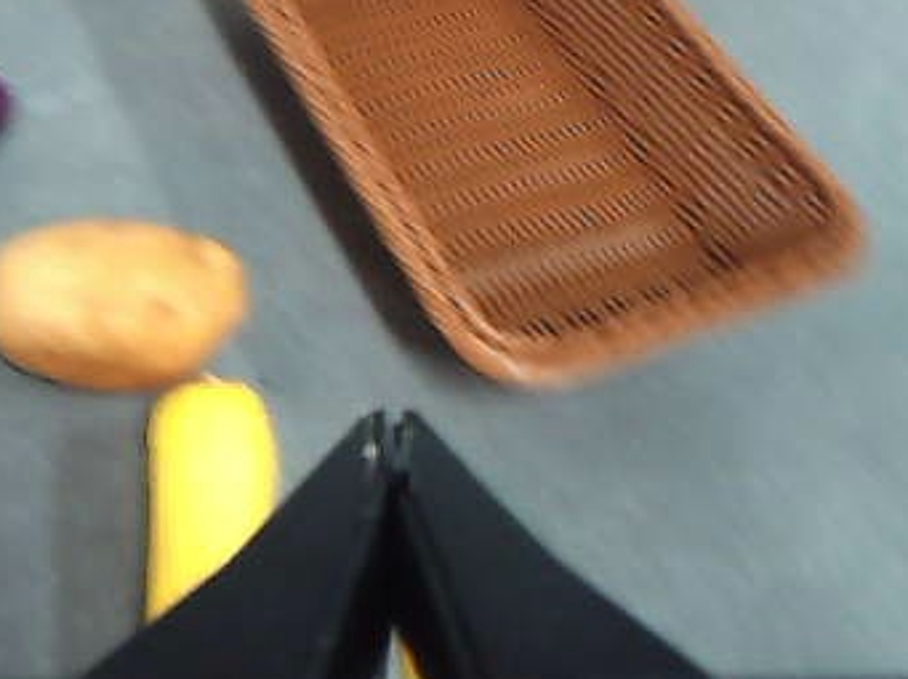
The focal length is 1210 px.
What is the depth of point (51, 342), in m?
0.409
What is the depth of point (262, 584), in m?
0.091
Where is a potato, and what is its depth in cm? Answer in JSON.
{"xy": [113, 304], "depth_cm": 41.0}
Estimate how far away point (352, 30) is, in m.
0.599
